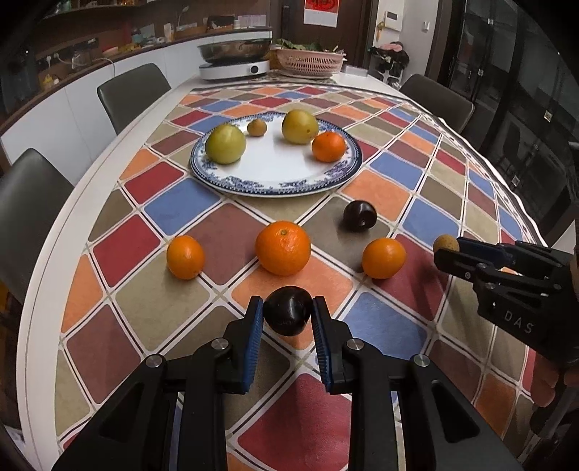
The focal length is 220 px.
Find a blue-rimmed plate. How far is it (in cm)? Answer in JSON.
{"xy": [275, 181], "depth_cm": 22.6}
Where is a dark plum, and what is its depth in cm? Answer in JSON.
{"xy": [288, 314], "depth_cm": 10.7}
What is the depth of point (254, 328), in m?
0.090
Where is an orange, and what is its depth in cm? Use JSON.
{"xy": [328, 146], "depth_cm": 23.3}
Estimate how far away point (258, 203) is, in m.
0.212
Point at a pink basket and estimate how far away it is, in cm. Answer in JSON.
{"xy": [309, 62], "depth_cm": 50.7}
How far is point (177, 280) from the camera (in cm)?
16.1
